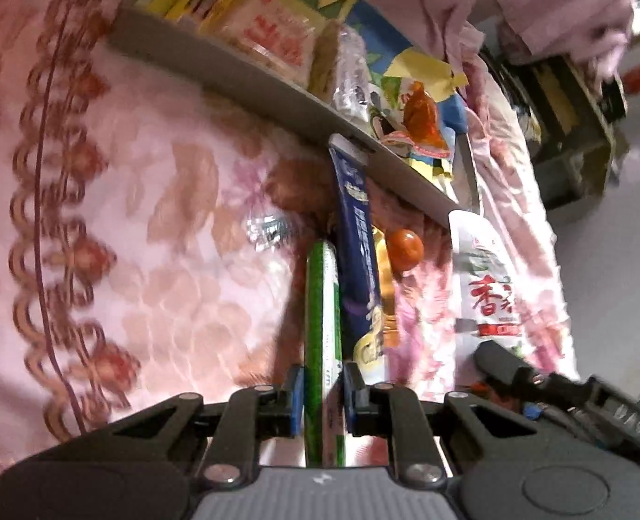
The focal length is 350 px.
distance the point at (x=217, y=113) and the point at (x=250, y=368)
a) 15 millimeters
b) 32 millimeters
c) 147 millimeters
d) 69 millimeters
c
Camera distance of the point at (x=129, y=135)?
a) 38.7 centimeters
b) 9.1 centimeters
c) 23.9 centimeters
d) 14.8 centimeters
d
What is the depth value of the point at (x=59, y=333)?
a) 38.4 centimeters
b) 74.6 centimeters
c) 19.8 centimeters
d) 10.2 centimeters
d
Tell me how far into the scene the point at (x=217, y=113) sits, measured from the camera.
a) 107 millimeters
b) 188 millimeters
b
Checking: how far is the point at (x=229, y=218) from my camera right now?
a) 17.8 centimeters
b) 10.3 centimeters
a
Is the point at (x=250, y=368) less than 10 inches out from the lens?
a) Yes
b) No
a
